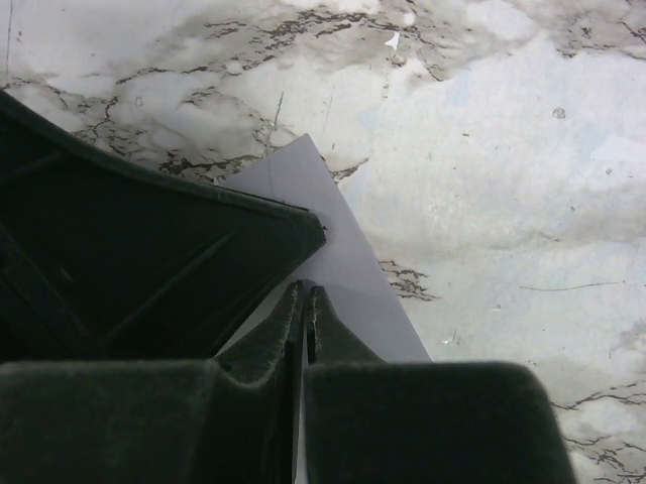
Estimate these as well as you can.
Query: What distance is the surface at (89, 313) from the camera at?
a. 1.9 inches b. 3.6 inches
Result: b
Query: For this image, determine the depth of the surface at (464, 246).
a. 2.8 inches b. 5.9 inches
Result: b
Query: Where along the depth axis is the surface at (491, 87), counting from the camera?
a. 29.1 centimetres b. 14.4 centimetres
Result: b
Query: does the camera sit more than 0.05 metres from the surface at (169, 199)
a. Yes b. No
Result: a
